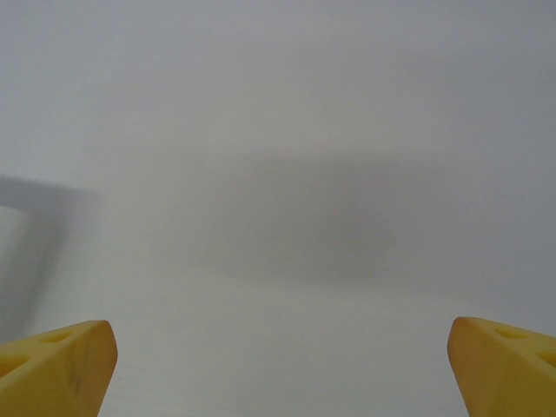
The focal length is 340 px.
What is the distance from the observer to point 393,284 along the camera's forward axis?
22.2 cm

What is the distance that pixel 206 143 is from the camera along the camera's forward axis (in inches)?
10.33

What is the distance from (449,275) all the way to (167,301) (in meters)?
0.186

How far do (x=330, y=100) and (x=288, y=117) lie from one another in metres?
0.038

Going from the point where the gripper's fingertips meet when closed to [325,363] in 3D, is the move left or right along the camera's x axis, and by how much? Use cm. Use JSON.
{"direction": "right", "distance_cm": 2.7}

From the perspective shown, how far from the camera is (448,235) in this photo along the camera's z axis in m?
0.234

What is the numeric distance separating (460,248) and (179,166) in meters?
0.209

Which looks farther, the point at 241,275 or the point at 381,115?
the point at 381,115

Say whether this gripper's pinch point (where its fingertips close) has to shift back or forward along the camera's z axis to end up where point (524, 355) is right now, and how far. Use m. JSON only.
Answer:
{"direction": "back", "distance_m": 0.025}

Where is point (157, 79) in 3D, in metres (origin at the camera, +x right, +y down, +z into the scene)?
(-0.104, -0.109, 0.287)

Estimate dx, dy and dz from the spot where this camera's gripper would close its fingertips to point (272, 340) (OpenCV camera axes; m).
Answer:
(-0.006, 0.047, 0.116)

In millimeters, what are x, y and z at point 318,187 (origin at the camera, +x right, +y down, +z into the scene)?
(28, -15, 248)

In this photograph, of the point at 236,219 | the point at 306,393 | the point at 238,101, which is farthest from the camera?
the point at 238,101

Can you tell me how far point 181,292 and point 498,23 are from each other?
360 mm

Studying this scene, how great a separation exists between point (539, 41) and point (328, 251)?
27.8cm

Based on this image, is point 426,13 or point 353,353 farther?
point 426,13

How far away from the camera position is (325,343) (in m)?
0.209

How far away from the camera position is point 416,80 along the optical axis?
285mm

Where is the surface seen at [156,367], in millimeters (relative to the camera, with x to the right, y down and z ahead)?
(-74, 96, 204)

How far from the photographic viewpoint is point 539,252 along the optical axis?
0.229 m

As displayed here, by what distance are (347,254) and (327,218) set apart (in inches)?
1.12

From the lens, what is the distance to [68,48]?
300 millimetres

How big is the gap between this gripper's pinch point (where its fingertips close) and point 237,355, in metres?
0.128

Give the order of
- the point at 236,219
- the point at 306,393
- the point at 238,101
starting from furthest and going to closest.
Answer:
the point at 238,101 → the point at 236,219 → the point at 306,393

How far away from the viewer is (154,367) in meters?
0.204

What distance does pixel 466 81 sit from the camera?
285 mm
